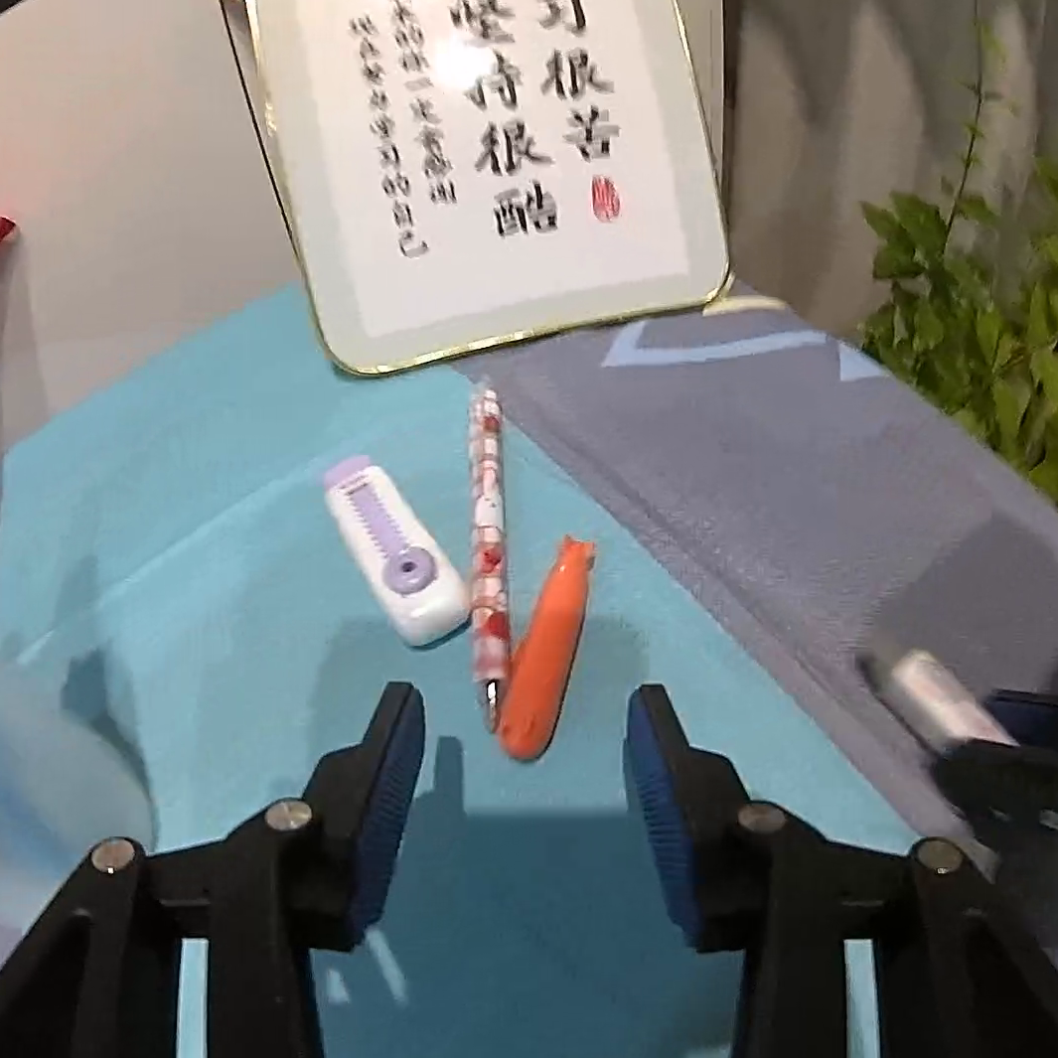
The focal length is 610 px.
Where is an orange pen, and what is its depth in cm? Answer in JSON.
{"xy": [546, 665], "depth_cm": 15.5}
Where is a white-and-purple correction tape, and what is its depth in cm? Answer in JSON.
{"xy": [394, 550], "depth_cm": 17.7}
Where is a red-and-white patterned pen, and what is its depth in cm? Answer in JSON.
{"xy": [489, 535], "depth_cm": 18.5}
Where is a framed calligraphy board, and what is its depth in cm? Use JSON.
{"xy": [492, 128], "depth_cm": 21.6}
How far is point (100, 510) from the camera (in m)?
0.229
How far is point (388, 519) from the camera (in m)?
0.186
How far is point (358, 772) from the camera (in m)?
0.091
